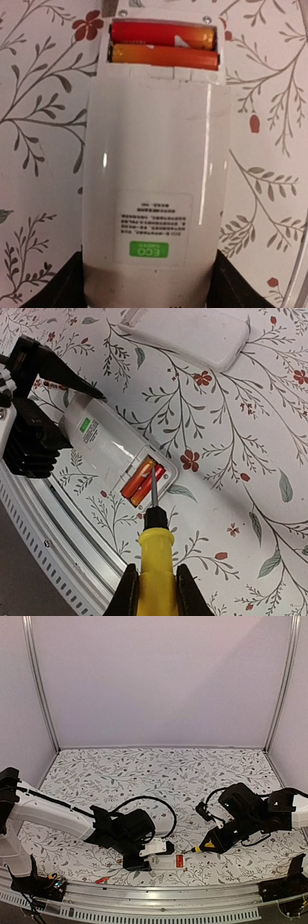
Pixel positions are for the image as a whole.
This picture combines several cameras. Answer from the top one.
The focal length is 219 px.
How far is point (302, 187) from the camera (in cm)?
9.1
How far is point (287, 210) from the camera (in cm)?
9.2
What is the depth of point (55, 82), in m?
0.10
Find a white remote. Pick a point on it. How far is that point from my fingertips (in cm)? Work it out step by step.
Where the fingertips would meet: at (146, 261), depth ≈ 9.4 cm
White remote: at (154, 192), depth ≈ 7.8 cm
Ahead = object depth - fingertip depth = 7.8 - 9.4 = -1.6 cm
Right of the fingertips ≈ 0.3 cm
Down from the fingertips ≈ -3.7 cm
Straight-line distance = sqrt(ahead^2 + right^2 + down^2) = sqrt((-1.6)^2 + 0.3^2 + (-3.7)^2) = 4.0 cm
